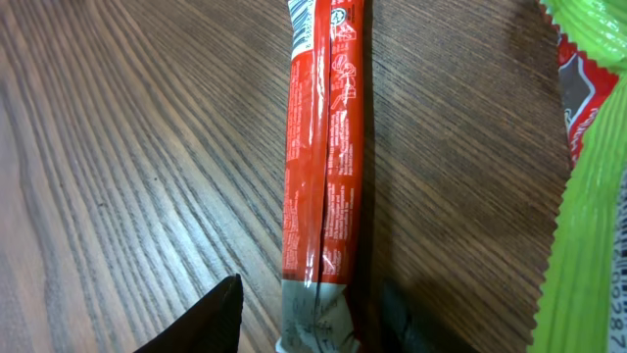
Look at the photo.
Question: The gripper should point straight at the red-and-white packet at (325, 106). How far must it move in each in-plane direction, in cm? Digits only. Positive means right and down.
Answer: (0.5, -4.8)

Question: Advance the TCP 2.3 centimeters along its approach direction: would it remain short of the red-and-white packet at (325, 106)?
Answer: Yes

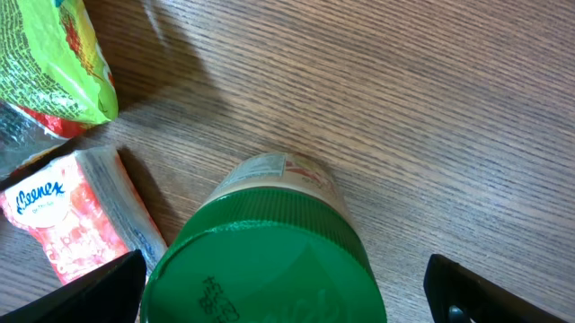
Question: Advance the TCP 5 centimeters along its approach direction: would it remain short of the red-and-white packet at (75, 205)?
Answer: No

